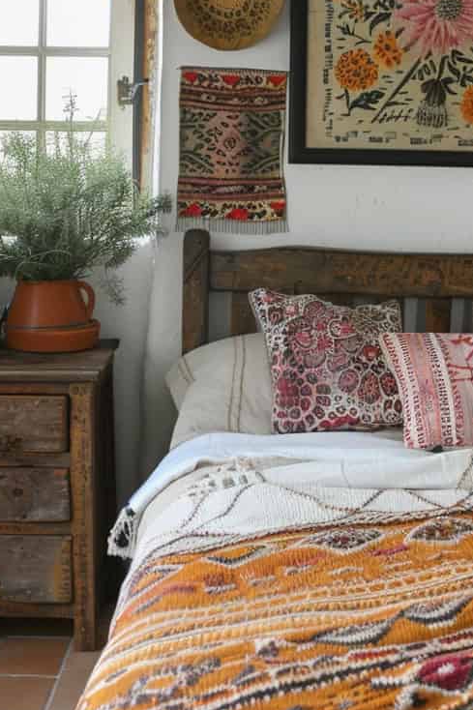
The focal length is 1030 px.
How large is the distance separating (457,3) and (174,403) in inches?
55.4

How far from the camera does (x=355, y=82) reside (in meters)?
2.92

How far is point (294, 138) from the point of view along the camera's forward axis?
295 cm

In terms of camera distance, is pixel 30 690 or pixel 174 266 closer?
pixel 30 690

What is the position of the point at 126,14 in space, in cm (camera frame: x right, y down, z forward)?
(-36, -110, 329)

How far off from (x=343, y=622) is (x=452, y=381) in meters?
1.10

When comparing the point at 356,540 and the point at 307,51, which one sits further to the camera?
the point at 307,51

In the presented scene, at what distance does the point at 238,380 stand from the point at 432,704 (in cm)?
150

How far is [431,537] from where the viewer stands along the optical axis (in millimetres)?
1783

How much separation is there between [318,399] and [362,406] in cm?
11

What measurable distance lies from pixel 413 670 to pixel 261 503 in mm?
729

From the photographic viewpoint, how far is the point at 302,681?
126 cm

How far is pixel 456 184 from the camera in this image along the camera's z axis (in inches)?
117

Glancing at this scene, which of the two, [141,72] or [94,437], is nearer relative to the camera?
[94,437]

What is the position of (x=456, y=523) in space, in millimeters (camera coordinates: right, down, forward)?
(393, 301, 1848)

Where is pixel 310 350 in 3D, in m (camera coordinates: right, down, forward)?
(0.19, -0.01, 2.58)

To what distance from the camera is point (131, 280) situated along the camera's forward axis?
311 centimetres

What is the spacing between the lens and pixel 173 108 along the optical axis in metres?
2.98

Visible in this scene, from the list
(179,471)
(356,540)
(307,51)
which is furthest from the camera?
(307,51)

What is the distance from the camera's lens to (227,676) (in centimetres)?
128

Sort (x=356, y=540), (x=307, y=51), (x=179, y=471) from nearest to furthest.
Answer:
(x=356, y=540) < (x=179, y=471) < (x=307, y=51)

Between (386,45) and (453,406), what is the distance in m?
1.14

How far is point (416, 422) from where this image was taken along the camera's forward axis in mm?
2372
